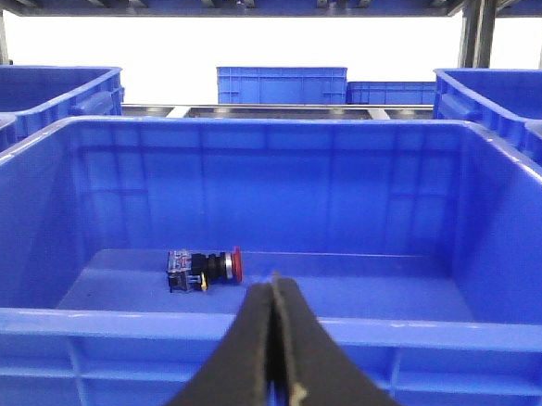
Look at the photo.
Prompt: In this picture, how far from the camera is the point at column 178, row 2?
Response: 207 cm

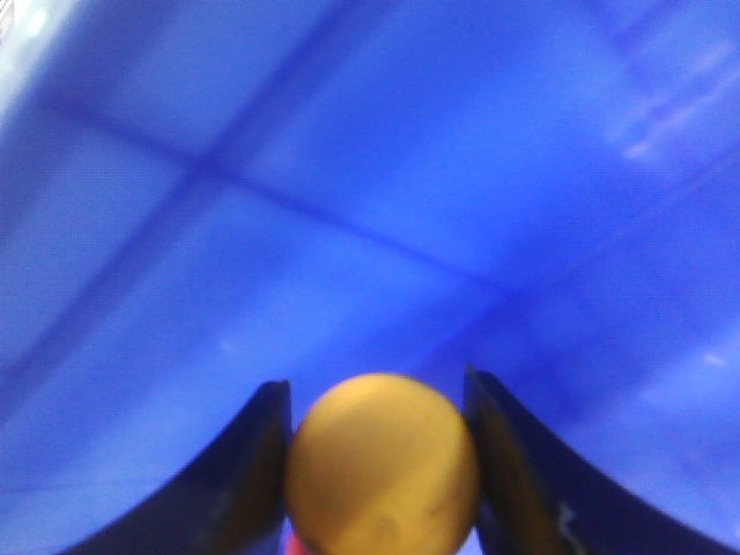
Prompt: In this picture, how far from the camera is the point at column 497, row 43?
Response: 11 cm

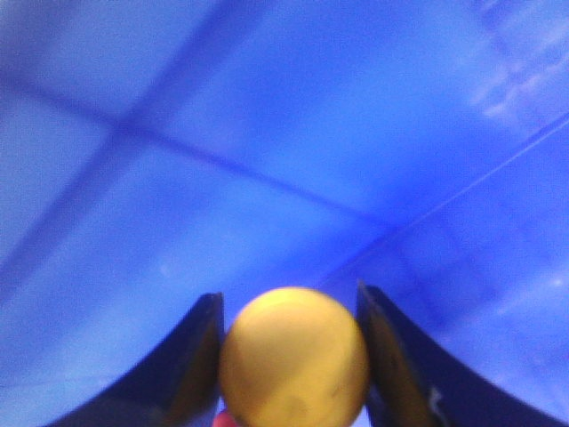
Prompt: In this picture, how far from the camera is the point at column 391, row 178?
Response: 16 cm

